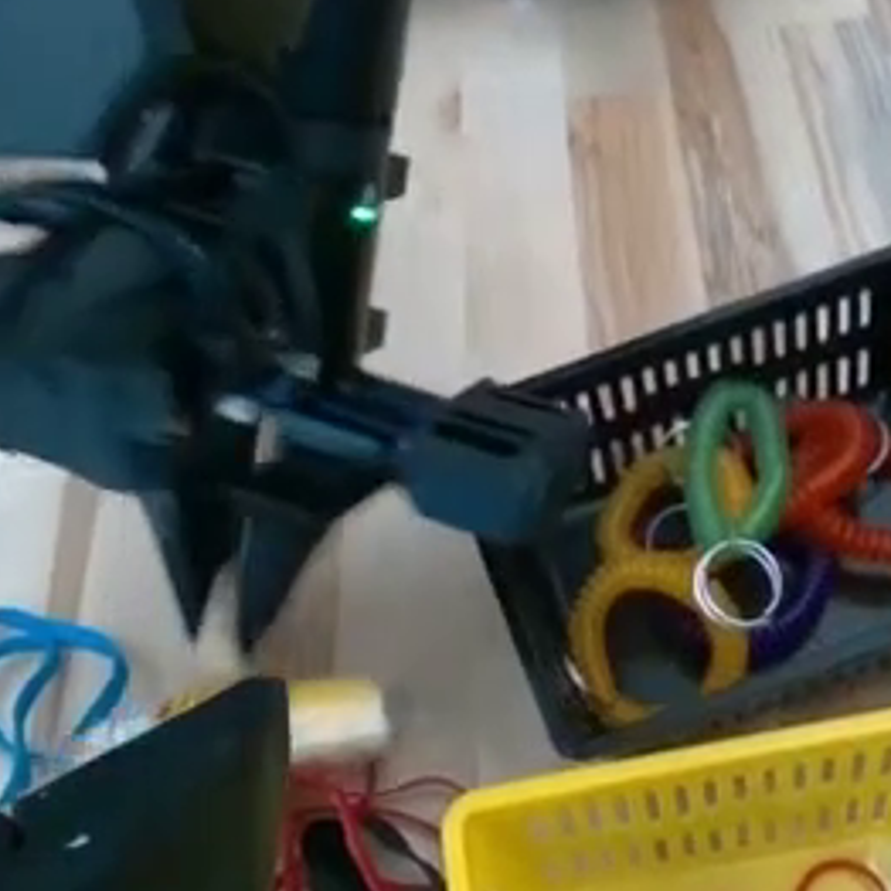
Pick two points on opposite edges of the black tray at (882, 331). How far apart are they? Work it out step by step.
True span ≈ 11.0 cm
Opposite edges: (731, 307), (866, 666)
Span in the image = √((866 - 731)² + (666 - 307)²) = 384 px
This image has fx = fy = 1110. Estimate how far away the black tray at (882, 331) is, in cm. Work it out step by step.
Depth = focal length × true span / span in the image = 1110 × 11.0 / 384 = 31.8 cm
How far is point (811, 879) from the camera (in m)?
0.28
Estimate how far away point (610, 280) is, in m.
0.41
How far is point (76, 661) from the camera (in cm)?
36.0
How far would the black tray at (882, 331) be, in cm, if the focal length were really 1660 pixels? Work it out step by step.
Depth = focal length × true span / span in the image = 1660 × 11.0 / 384 = 47.6 cm
